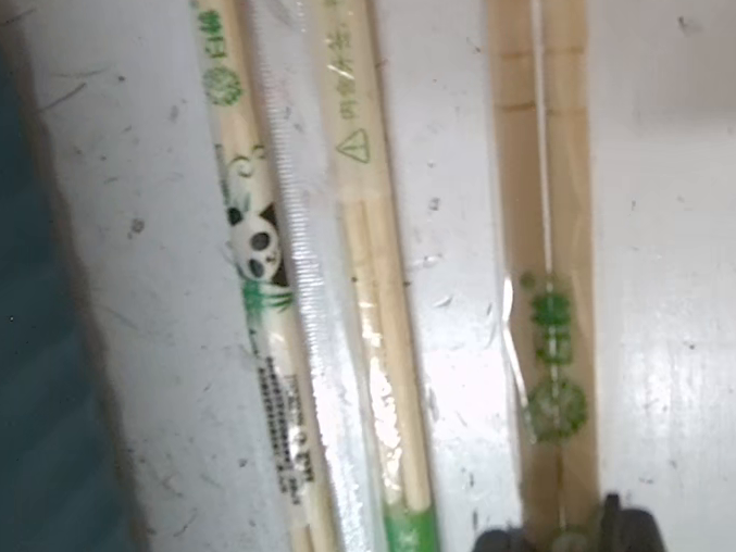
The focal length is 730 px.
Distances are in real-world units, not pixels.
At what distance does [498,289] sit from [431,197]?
0.080 ft

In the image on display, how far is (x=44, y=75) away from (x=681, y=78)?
137 millimetres

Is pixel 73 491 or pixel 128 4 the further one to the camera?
pixel 73 491

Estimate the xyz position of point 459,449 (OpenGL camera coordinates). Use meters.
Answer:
(0.023, -0.037, -0.180)

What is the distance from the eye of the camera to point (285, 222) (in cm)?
17.0

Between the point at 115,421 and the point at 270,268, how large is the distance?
60 millimetres

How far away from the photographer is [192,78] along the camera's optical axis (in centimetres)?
16.6

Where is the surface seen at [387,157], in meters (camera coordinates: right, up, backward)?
(0.005, 0.024, -0.158)

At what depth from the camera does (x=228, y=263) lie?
18.1cm

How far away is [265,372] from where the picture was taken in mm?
183

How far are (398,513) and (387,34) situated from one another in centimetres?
10.5

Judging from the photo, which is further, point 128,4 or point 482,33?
point 128,4

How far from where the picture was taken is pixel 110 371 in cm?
20.0

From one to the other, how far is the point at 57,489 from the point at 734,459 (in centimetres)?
14.5

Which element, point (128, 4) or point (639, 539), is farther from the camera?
point (128, 4)

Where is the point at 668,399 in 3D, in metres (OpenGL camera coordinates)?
(0.067, -0.026, -0.158)

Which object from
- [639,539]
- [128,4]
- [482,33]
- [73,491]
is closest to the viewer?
[639,539]

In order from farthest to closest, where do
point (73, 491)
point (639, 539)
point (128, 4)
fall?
point (73, 491) > point (128, 4) > point (639, 539)

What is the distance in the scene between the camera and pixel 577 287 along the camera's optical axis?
3.60 inches

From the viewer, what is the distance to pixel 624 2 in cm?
13.2

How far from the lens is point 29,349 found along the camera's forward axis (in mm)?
174

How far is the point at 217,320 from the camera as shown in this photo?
0.615 feet

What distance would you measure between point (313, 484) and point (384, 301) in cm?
5.0
